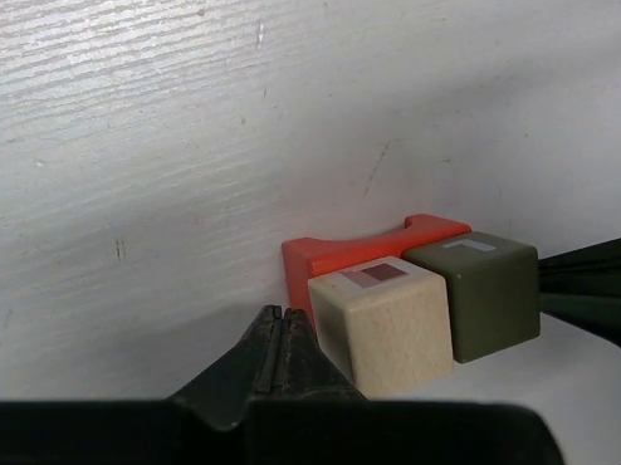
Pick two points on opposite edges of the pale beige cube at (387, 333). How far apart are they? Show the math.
True size: about 3.8 cm
Opposite edges: (369, 263), (403, 390)
Apparent size = sqrt((403 - 369)^2 + (390 - 263)^2) = 131 px
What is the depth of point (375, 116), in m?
0.177
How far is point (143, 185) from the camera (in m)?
0.157
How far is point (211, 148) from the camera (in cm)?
16.1
